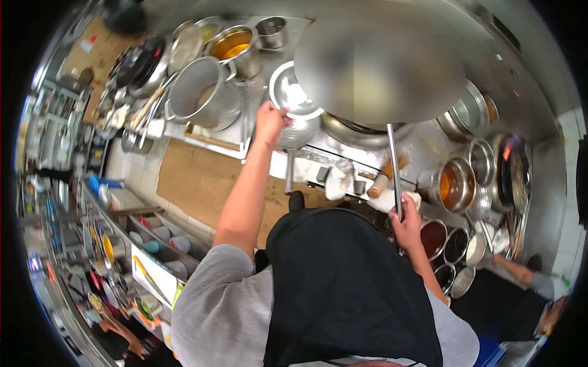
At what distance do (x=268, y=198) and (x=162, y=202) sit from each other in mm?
1217

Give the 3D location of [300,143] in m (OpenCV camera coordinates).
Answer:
(-0.014, -0.163, 0.807)

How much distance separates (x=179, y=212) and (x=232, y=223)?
1.608m

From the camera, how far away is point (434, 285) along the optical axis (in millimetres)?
356

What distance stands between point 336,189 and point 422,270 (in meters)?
0.407

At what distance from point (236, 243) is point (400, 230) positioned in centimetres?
39.8

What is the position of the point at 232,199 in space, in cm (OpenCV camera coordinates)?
(-16.3, 4.1, 40.8)

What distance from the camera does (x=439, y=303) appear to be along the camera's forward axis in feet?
0.634

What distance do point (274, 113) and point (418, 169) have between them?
0.736 metres

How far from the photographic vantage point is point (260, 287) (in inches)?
7.99

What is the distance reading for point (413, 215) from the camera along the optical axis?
43.0cm

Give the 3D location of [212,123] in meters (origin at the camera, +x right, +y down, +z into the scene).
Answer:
(-0.423, -0.267, 0.774)

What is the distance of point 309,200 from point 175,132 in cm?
110.4

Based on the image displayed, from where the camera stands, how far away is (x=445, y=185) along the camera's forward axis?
757mm

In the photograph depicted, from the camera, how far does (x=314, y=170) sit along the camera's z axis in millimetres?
747

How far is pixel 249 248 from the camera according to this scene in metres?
0.415

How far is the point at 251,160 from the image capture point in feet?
1.421

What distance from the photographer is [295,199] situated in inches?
56.51
